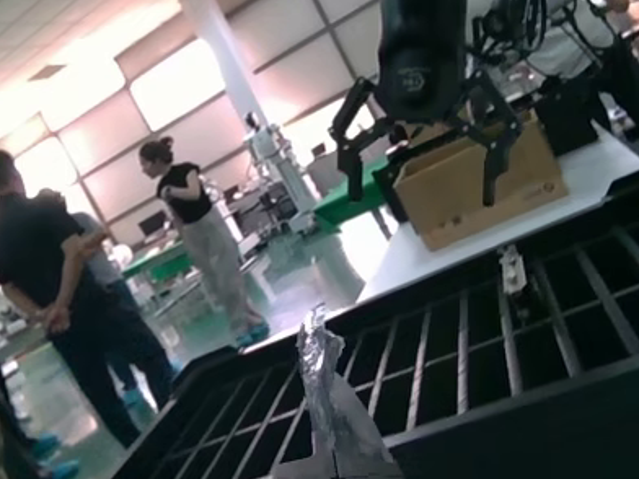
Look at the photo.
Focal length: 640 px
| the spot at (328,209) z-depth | 296.4 cm. |
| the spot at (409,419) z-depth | 47.0 cm. |
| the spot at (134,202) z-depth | 728.7 cm. |
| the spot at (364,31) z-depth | 685.3 cm. |
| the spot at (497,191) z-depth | 126.6 cm. |
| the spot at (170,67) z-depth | 709.1 cm. |
